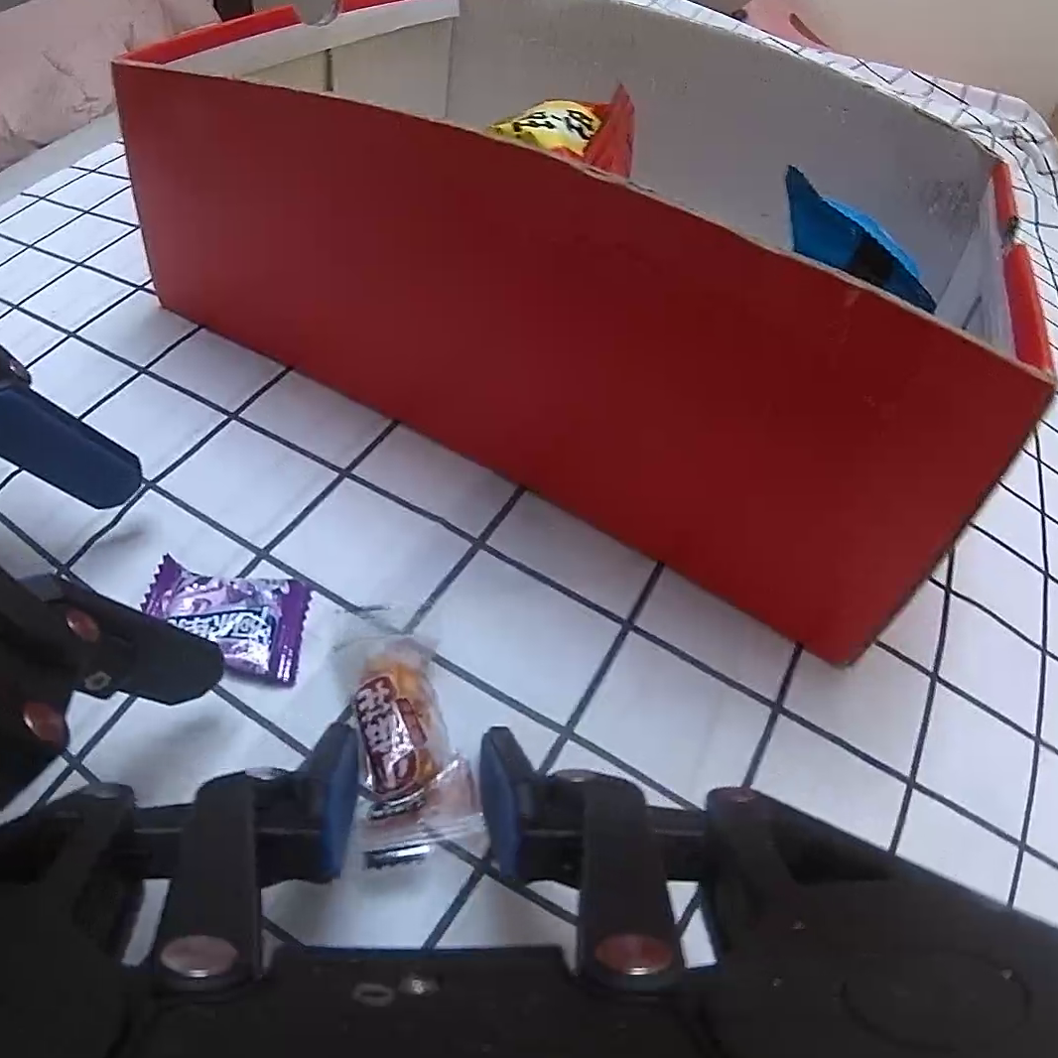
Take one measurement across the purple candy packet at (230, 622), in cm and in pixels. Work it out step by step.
Physical size ≈ 4.3 cm
Edges: (142, 605), (303, 636)
Apparent size = √((303 − 142)² + (636 − 605)²) = 164 px
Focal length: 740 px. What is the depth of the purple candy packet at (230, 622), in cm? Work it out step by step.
Depth = focal length × physical size / apparent size = 740 × 4.3 / 164 = 19.4 cm
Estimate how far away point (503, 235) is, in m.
0.154
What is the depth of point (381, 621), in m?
0.192
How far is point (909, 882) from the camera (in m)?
0.060
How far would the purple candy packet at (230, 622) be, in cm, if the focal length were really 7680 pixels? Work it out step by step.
Depth = focal length × physical size / apparent size = 7680 × 4.3 / 164 = 201.4 cm
